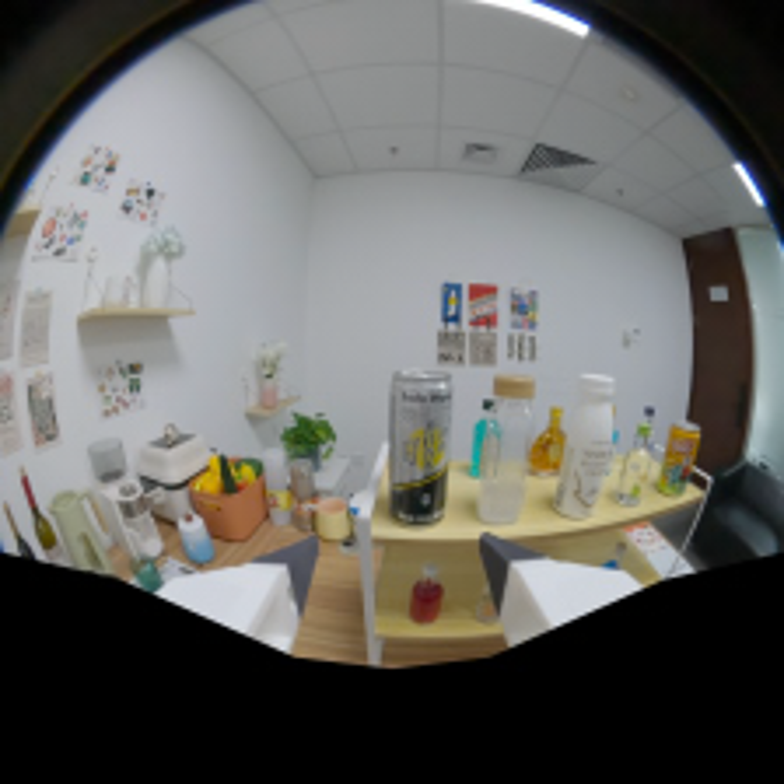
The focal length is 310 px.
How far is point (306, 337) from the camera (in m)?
2.103
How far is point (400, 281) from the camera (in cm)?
198.0
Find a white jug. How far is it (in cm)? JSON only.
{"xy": [593, 446], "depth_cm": 24.3}
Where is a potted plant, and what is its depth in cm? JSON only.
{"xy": [313, 439], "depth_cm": 143.2}
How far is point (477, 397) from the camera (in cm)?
206.2
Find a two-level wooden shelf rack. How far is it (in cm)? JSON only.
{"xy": [526, 523], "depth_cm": 26.6}
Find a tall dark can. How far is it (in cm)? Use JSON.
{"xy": [421, 446], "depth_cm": 25.1}
